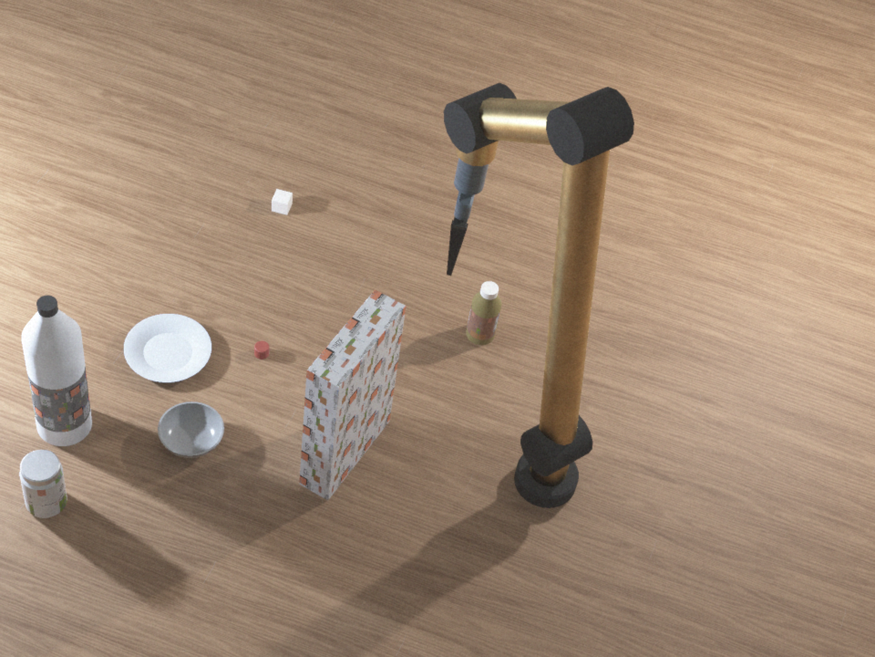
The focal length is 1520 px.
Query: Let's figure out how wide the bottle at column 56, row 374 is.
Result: ~0.09 m.
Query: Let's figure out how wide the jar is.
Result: ~0.06 m.
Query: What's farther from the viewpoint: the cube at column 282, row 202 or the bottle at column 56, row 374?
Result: The cube.
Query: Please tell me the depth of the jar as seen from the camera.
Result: ~2.30 m.
